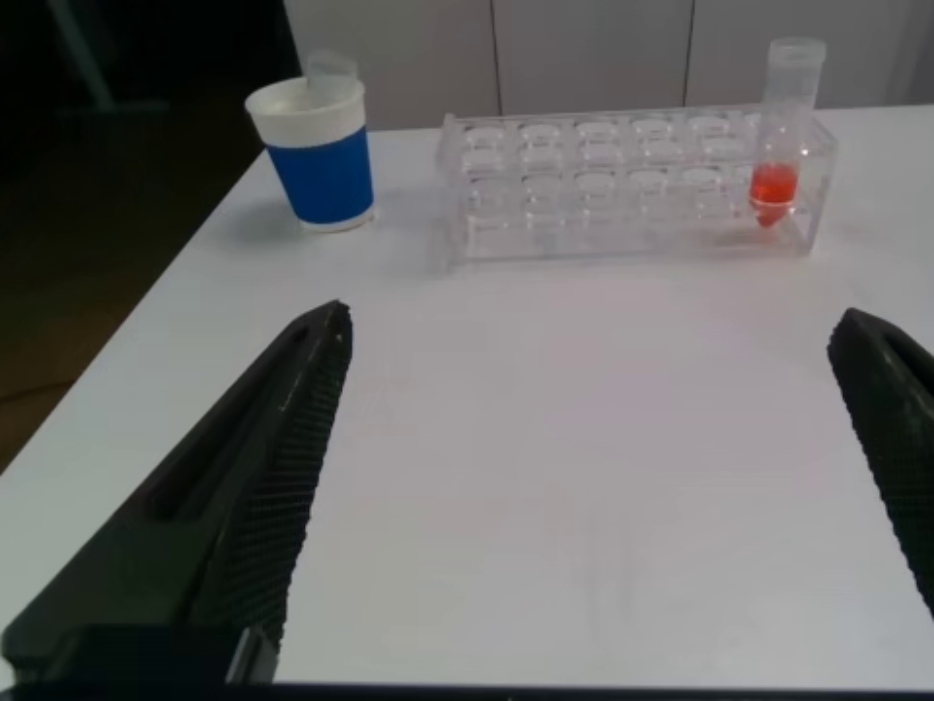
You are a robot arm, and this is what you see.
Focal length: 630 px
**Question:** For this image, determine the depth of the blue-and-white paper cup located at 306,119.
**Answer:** roughly 0.398 meters

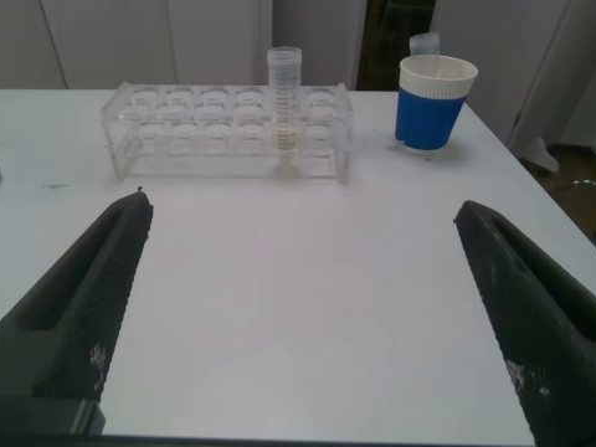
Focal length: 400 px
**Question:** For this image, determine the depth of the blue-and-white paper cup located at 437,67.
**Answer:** roughly 0.434 meters

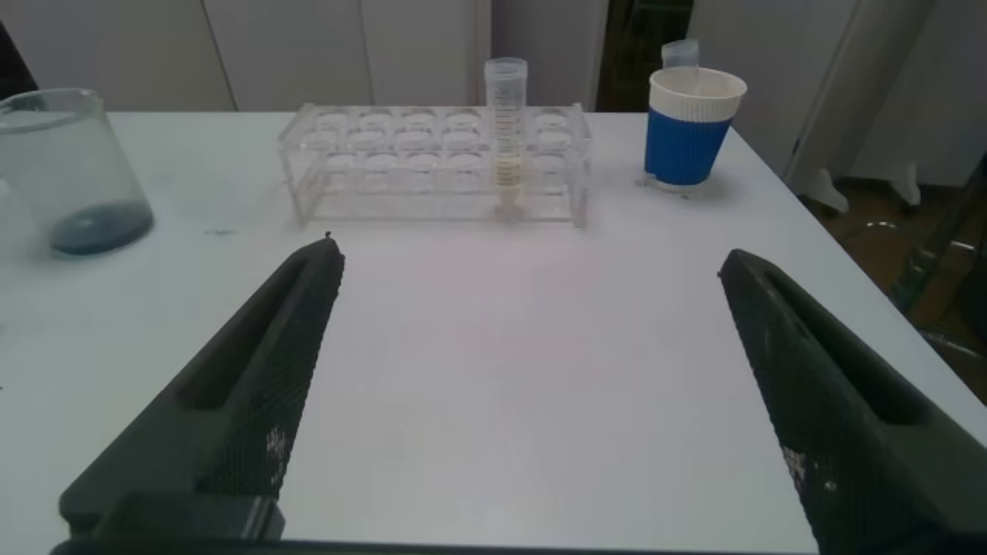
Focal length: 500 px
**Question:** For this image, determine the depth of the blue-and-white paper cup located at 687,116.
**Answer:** roughly 0.407 meters

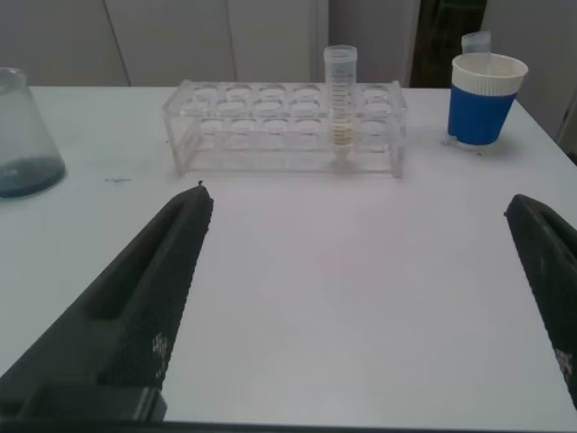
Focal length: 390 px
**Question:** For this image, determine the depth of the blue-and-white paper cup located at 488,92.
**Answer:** roughly 0.404 meters

